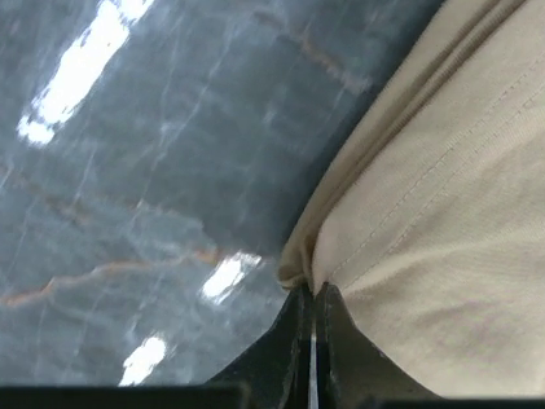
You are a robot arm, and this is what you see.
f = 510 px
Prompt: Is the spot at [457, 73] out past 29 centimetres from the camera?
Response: no

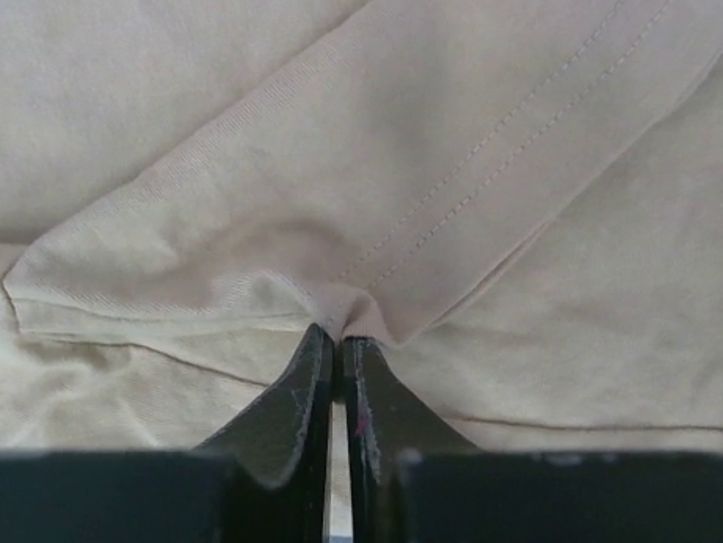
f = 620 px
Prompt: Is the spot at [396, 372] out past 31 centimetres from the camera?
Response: no

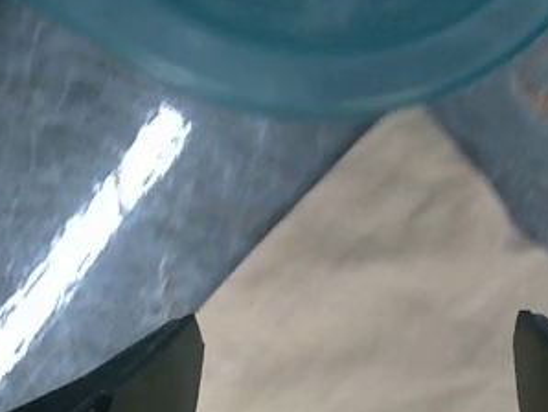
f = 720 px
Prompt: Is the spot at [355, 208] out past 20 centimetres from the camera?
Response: yes

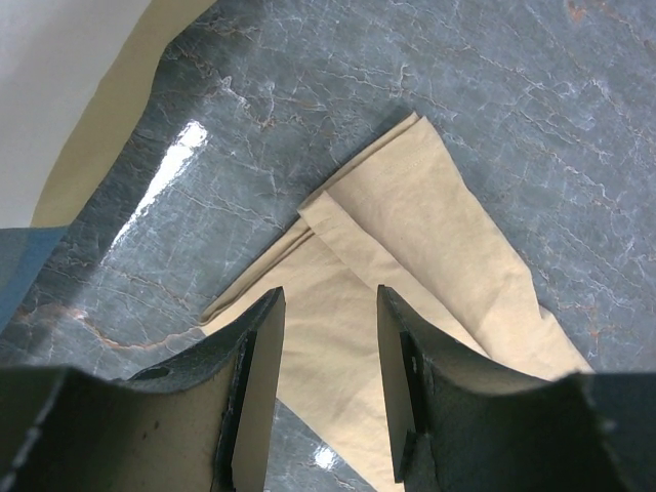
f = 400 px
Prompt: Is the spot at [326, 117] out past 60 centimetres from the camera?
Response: no

